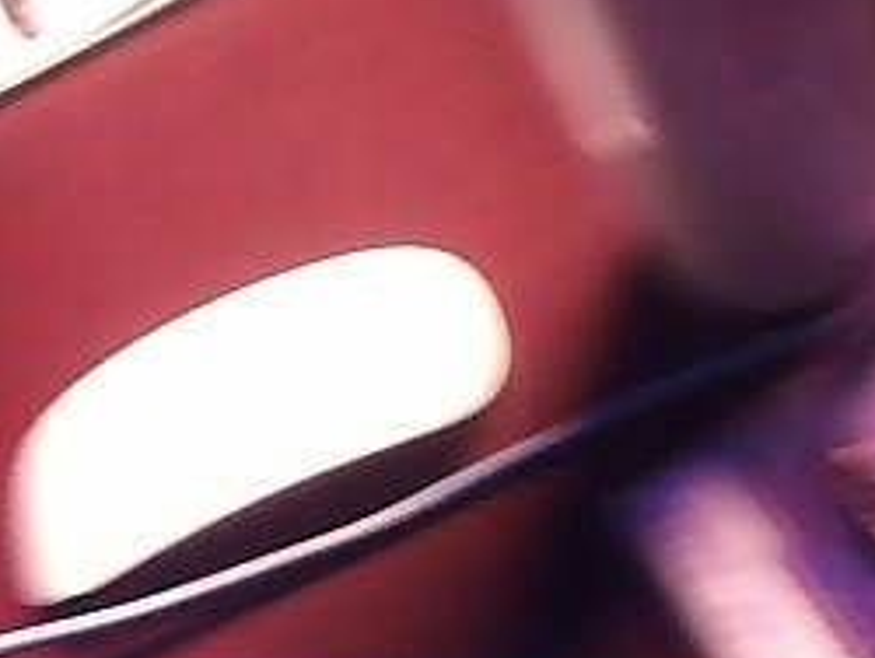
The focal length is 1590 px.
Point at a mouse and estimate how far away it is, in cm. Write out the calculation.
Pixel: (278, 407)
Opposite edges: (8, 520), (503, 314)
Apparent span = sqrt((503 - 8)^2 + (520 - 314)^2) = 536 px
Real span ≈ 12.6 cm
Depth = focal length * real span / apparent span = 1590 * 12.6 / 536 = 37.4 cm
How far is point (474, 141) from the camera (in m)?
0.390
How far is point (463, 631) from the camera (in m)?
0.310
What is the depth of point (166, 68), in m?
0.450
